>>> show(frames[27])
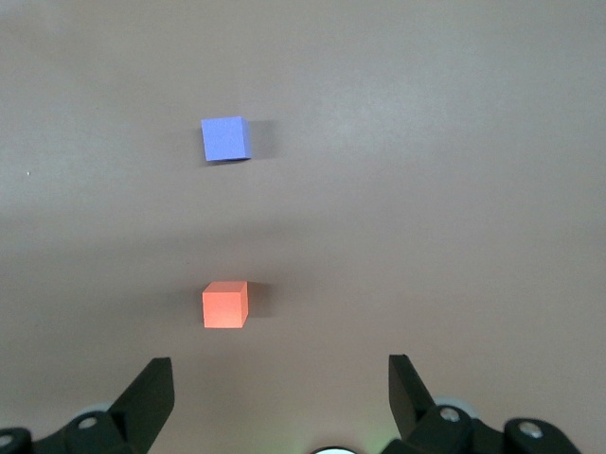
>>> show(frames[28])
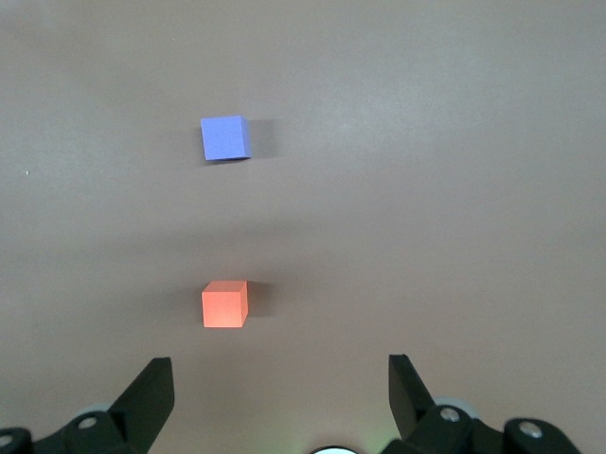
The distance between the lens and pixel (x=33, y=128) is 595 millimetres.
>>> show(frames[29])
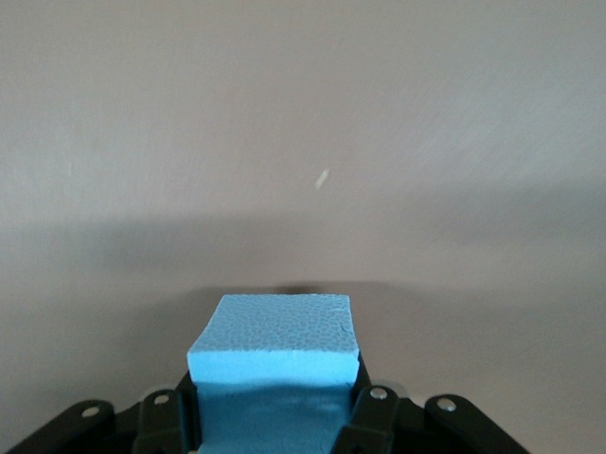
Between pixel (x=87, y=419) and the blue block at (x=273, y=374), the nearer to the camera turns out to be pixel (x=87, y=419).
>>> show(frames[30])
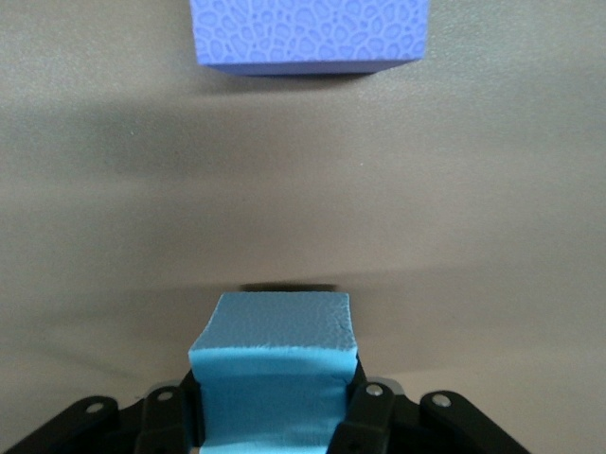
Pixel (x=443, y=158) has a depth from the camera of 155 millimetres.
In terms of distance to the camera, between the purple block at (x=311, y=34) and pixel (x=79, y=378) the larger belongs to pixel (x=79, y=378).
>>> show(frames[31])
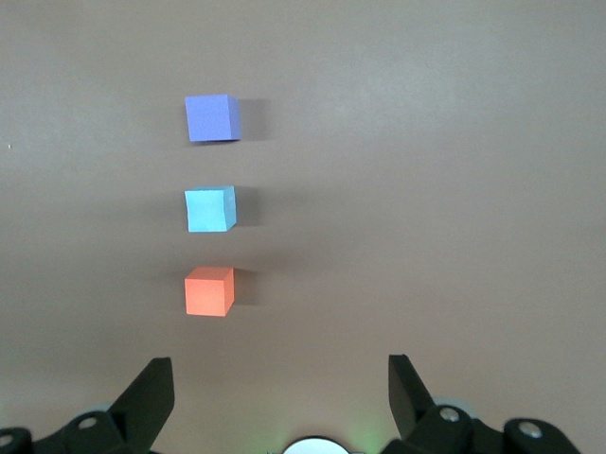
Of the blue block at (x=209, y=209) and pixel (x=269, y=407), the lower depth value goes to the blue block at (x=209, y=209).
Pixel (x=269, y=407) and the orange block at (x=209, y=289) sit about 275 millimetres from each other.
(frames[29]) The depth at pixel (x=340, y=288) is 212 millimetres.
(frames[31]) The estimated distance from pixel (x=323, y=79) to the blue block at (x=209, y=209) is 249 millimetres.
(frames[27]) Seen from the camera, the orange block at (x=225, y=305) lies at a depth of 584 millimetres.
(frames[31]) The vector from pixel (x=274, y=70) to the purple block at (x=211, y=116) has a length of 118 millimetres.
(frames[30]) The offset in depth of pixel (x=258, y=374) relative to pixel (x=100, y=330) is -56 millimetres.
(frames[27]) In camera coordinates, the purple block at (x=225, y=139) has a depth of 535 millimetres.
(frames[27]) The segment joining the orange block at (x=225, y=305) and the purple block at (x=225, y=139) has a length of 257 millimetres.
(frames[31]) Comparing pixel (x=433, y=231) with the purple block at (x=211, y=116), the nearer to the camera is the purple block at (x=211, y=116).
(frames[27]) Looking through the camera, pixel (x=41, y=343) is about 667 millimetres away.
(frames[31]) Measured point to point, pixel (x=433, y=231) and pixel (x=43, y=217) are 645 millimetres apart.
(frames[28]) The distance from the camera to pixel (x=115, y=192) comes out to 613 millimetres.
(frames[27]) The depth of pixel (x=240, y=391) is 675 millimetres.
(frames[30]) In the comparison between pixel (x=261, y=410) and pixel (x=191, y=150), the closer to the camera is pixel (x=261, y=410).
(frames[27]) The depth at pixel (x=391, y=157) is 592 millimetres.
